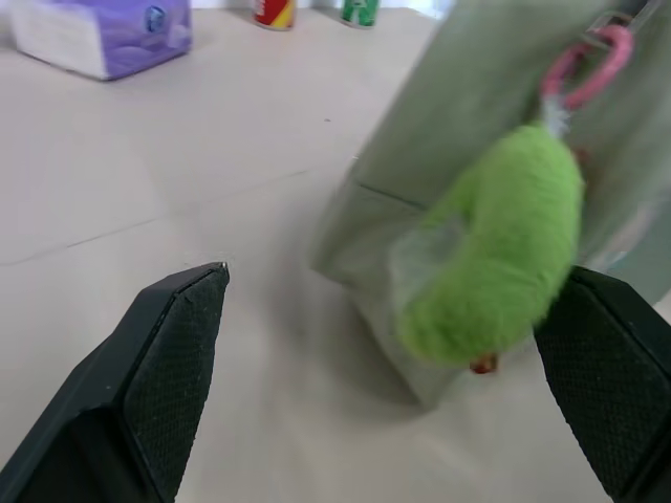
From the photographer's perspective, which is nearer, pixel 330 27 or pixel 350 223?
pixel 350 223

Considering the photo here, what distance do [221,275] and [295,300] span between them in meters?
0.116

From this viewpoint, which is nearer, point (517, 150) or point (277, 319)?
point (517, 150)

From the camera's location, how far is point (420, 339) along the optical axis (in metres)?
0.074

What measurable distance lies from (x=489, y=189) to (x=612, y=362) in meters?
0.036

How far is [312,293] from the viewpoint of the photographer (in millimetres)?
219

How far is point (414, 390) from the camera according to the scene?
179 mm

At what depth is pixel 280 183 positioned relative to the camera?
29.6 cm

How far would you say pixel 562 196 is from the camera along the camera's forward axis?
0.072m

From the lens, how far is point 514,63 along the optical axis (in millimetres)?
111

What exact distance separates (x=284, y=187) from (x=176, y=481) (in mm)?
240

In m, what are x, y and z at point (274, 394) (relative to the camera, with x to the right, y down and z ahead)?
(-0.026, 0.058, 0.169)

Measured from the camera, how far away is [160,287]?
0.079 m

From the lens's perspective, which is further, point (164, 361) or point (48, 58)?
point (48, 58)

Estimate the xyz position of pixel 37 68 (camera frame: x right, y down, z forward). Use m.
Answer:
(-0.264, -0.162, 0.359)

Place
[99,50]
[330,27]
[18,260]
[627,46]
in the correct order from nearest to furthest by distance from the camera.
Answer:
[627,46], [18,260], [99,50], [330,27]

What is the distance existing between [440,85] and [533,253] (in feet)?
0.218

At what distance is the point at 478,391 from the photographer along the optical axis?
18.7 centimetres

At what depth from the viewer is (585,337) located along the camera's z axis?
2.90 inches

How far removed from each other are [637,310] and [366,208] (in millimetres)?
92

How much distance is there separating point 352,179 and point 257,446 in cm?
10.3

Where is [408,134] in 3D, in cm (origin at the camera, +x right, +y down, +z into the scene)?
(2.2, -3.6, 12.6)

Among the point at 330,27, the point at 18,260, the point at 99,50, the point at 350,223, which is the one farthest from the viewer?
the point at 330,27
